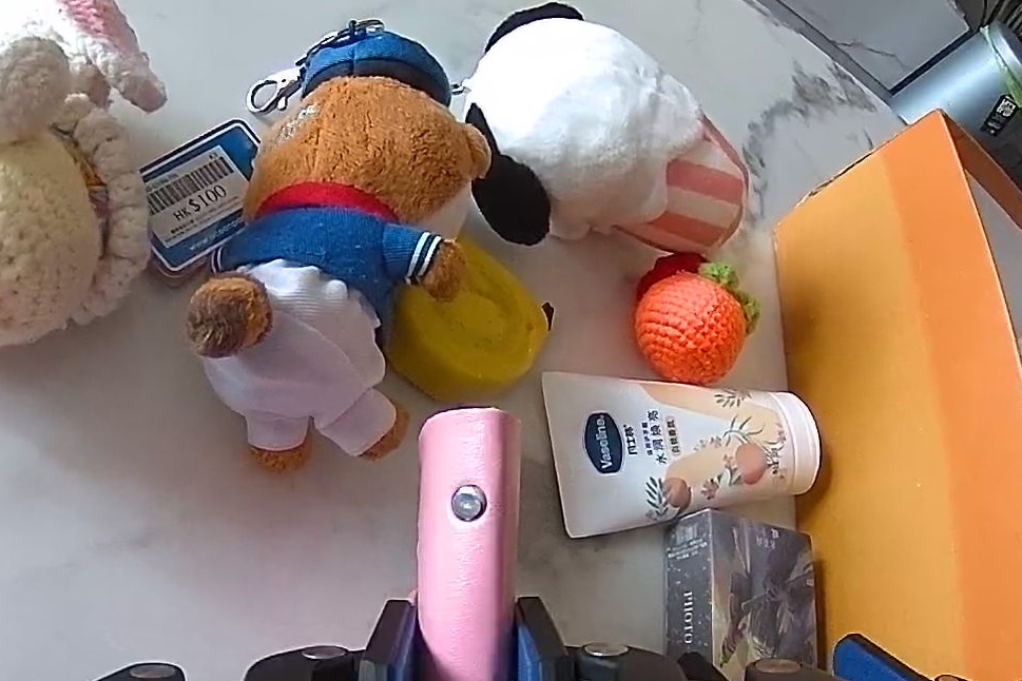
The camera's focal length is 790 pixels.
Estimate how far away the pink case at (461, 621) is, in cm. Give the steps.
Physical size ≈ 1.8 cm
Edges: (416, 619), (518, 625)
Size in pixels = √((518 - 416)² + (625 - 619)²) = 102 px
Depth = focal length · physical size / size in pixels = 790 · 1.8 / 102 = 13.9 cm
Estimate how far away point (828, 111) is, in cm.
48.8
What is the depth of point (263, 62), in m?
0.27
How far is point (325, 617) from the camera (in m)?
0.21
